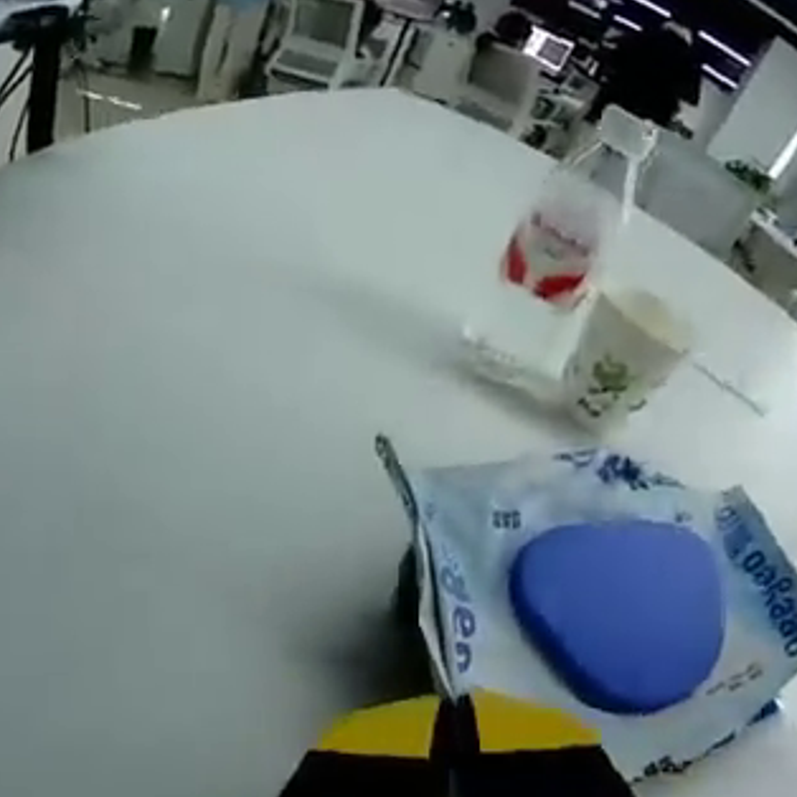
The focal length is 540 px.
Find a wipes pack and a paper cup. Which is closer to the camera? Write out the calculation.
Wipes pack: pixel (475, 513), depth ≈ 16.8 cm
Paper cup: pixel (633, 343), depth ≈ 28.1 cm
Compare the depths: 16.8 < 28.1
Answer: wipes pack
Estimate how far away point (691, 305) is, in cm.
62.6
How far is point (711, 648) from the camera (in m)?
0.172
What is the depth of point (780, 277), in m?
2.925
